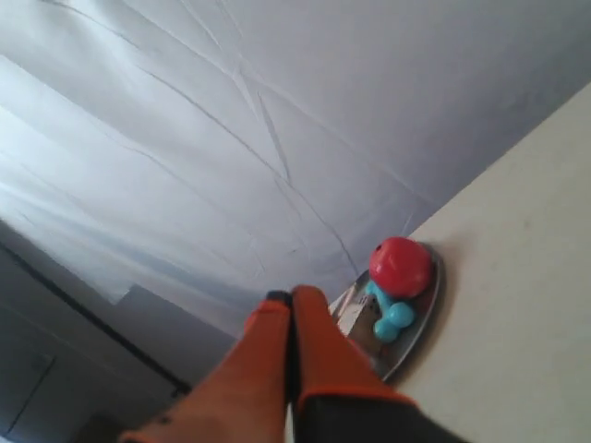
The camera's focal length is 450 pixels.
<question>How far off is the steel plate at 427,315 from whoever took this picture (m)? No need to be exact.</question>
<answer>About 0.53 metres.</answer>
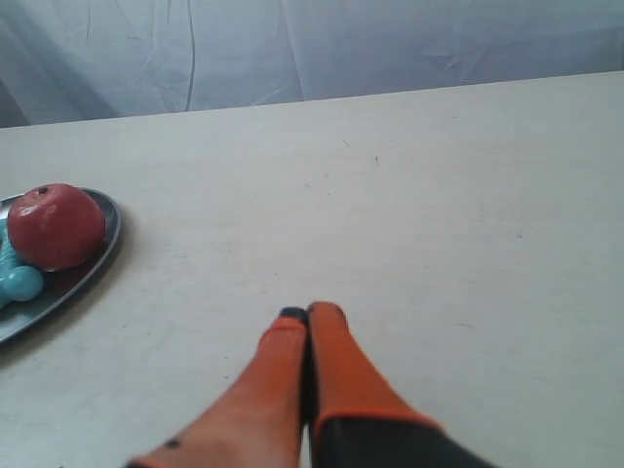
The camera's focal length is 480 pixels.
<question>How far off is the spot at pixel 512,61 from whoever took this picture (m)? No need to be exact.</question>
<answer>About 0.72 metres.</answer>
